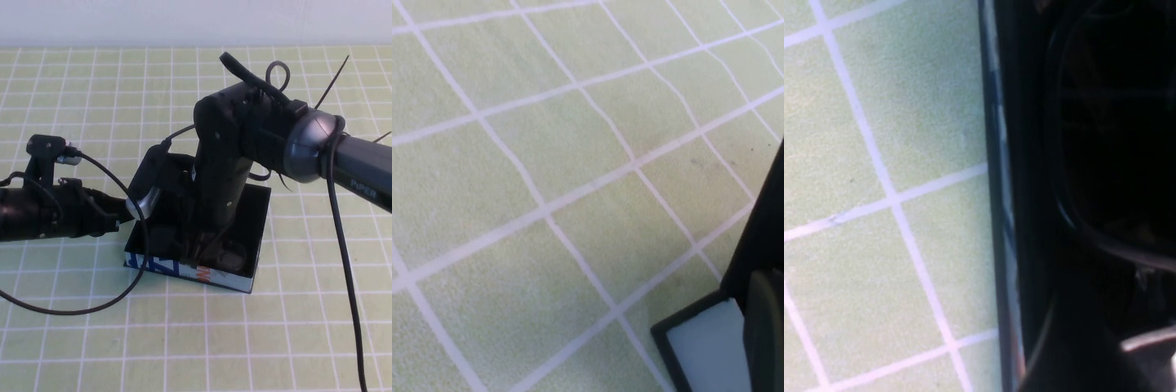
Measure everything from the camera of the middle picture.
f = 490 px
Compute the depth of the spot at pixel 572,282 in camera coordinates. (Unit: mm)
152

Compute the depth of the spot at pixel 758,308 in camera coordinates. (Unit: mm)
102

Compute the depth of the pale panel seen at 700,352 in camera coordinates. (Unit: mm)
145

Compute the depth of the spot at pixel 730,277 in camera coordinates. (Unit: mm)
132

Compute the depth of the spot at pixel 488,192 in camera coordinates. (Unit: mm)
154

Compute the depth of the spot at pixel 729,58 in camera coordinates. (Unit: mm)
264

